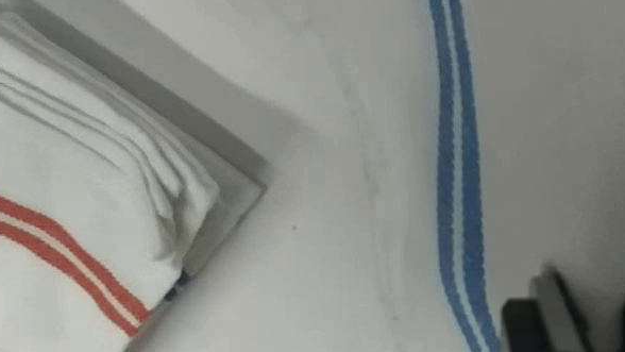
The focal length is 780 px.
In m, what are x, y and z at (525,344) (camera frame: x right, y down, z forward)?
(0.040, 0.032, 0.141)

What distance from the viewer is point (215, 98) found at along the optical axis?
38.8cm

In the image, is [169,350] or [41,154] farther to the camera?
[169,350]

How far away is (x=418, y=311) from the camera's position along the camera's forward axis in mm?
393

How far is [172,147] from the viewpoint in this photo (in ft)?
1.18

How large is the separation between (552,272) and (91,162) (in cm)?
25.3

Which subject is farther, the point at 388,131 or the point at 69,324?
the point at 69,324

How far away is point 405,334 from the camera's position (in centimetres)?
41.7

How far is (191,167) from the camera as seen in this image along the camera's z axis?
35.8 cm

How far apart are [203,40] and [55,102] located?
0.07 meters

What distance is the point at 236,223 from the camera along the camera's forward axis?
41.2 cm

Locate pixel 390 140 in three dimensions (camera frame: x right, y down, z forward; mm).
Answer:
(35, -16, 352)

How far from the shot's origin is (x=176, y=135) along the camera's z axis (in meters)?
0.38

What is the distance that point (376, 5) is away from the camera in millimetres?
313

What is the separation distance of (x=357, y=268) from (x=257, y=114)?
9.7 cm

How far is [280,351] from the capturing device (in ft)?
1.49

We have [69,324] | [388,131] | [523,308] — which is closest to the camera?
[523,308]

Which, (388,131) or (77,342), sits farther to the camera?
(77,342)

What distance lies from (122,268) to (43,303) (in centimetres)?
6.4

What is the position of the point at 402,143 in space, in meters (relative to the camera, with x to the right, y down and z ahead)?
(0.040, -0.015, 0.346)

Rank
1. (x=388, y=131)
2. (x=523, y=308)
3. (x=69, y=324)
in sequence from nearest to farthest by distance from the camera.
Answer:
(x=523, y=308) → (x=388, y=131) → (x=69, y=324)

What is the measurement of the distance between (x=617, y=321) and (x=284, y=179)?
0.26 meters

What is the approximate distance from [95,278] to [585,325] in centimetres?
30.2
